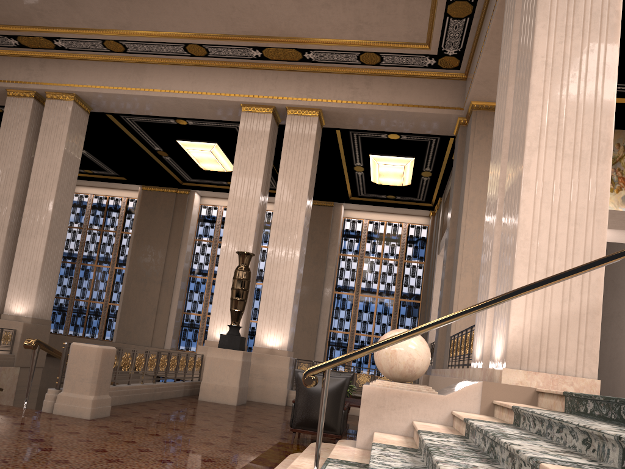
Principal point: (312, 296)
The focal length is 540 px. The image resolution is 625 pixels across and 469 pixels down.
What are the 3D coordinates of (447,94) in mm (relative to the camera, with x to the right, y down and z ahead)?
(2805, -4193, 11206)

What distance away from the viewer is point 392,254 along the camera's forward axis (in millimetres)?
18491

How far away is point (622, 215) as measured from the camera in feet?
34.4

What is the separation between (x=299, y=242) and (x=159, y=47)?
17.3ft

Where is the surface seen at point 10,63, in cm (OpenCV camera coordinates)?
(-713, -549, 1268)

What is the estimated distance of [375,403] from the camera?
14.4 feet

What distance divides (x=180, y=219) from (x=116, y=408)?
42.2 feet

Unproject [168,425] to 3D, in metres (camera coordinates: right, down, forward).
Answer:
(-1.65, 1.49, 6.19)

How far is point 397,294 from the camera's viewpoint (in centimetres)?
1827

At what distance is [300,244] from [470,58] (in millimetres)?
4965

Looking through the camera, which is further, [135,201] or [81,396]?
[135,201]

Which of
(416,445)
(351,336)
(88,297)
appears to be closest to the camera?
(416,445)

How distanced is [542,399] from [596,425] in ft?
5.92

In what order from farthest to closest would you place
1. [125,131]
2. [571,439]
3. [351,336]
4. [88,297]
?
[88,297] → [351,336] → [125,131] → [571,439]

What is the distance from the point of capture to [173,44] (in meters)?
11.5

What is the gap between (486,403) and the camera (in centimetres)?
428

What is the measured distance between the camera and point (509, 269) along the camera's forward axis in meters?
4.60

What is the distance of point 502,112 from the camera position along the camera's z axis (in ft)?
19.2

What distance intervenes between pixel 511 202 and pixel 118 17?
965cm

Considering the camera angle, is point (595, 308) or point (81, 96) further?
point (81, 96)

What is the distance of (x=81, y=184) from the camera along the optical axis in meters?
20.2

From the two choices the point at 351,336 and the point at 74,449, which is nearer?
the point at 74,449

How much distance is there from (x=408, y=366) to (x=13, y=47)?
42.1ft
